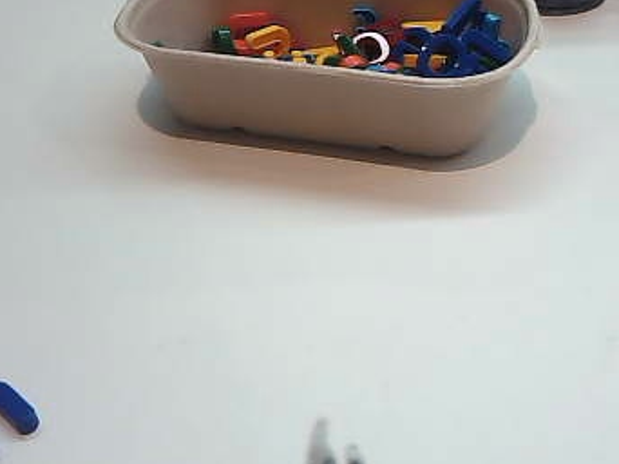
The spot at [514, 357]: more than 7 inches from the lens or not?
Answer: yep
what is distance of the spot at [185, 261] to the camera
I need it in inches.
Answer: I'd say 12.6 inches.
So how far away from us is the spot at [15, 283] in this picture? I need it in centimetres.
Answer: Roughly 31.9 centimetres from the viewpoint.
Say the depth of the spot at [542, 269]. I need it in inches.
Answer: 11.8 inches, roughly.
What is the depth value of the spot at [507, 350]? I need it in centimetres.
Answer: Depth: 27.3 centimetres.
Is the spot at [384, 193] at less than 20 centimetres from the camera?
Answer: nope
